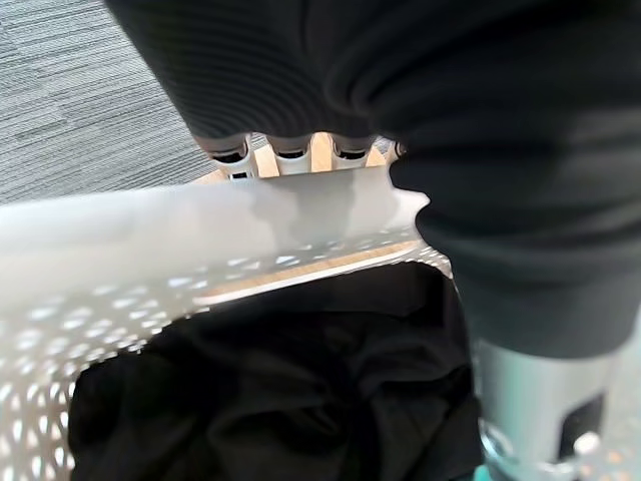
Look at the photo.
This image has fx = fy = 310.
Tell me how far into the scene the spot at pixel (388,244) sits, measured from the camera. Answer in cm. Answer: 12.8
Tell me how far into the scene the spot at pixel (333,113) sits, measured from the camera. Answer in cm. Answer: 7.8
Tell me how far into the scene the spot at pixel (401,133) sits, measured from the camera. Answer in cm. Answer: 5.6
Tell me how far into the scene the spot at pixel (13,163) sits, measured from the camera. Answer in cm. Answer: 54.7
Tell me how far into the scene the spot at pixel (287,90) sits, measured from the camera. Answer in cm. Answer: 7.0
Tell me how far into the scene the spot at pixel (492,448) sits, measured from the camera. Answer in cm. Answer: 8.1
